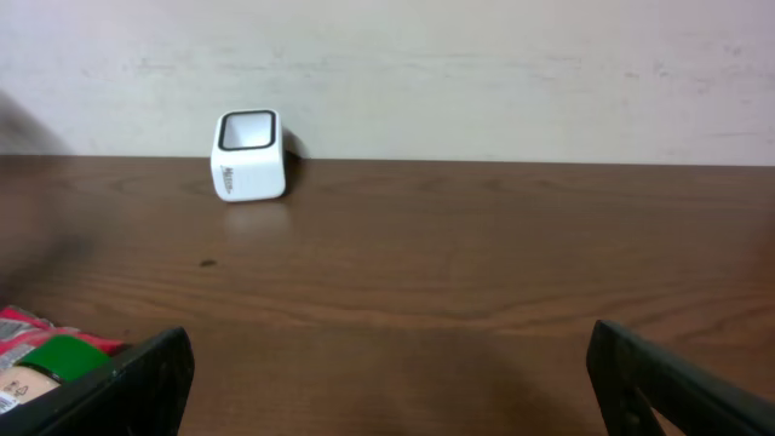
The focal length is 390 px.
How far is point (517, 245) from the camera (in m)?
0.415
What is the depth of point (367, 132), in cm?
59.5
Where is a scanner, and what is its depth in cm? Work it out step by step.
Position in the image: (250, 154)
Edges: (211, 158), (282, 153)
Size in the image = √((282 - 211)² + (158 - 153)²) = 71 px
True size ≈ 8.7 cm
Depth = focal length · true size / size in the image = 390 · 8.7 / 71 = 47.8 cm
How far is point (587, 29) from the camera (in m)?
0.493
